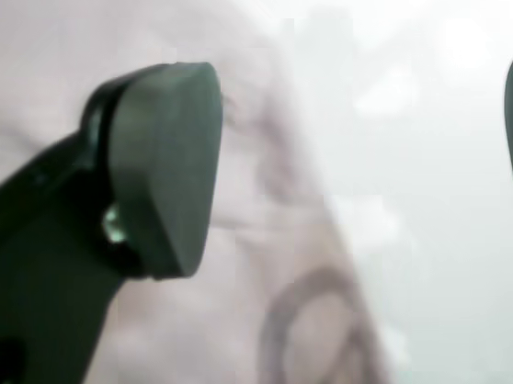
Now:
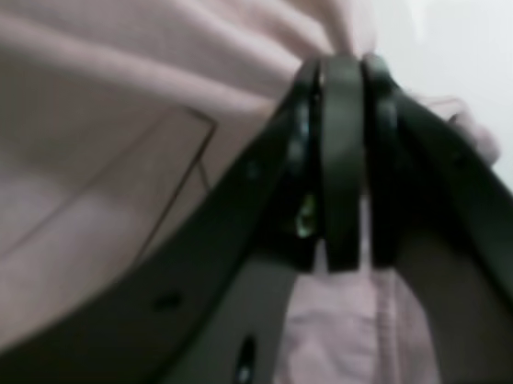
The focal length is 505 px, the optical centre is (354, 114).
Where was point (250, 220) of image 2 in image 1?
on the gripper
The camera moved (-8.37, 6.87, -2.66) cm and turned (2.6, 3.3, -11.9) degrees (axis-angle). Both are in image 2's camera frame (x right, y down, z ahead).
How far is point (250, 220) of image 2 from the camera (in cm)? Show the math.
Same point in image 1: it moves with the camera, so can't triangulate
Estimated depth ≈ 7.1 cm
